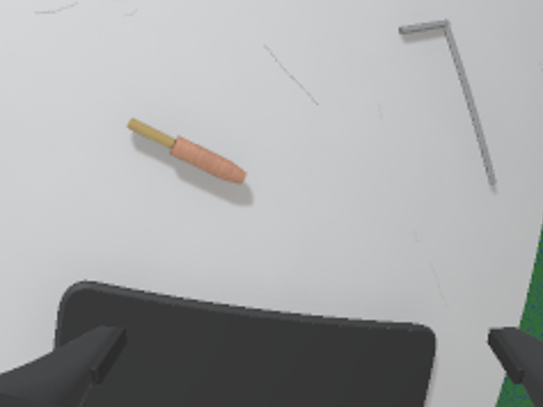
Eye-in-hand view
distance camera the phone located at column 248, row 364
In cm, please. 16.9 centimetres.
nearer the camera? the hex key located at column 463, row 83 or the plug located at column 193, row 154 The plug.
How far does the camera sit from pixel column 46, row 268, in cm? 15.4 centimetres.
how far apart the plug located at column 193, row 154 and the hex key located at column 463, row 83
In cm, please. 13.5 centimetres.
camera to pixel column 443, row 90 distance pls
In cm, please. 21.0 centimetres.
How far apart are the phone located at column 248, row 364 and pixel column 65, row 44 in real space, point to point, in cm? 13.4 centimetres.
